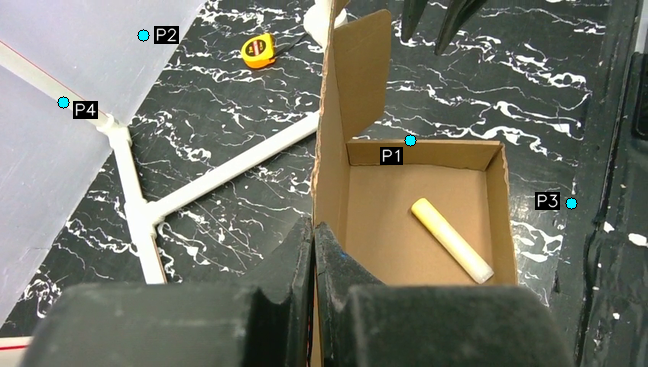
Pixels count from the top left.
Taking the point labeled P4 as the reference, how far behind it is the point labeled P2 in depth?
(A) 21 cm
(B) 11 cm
(B) 11 cm
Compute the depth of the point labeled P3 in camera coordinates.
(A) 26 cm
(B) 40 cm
(B) 40 cm
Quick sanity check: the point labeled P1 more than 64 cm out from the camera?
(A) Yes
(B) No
(B) No
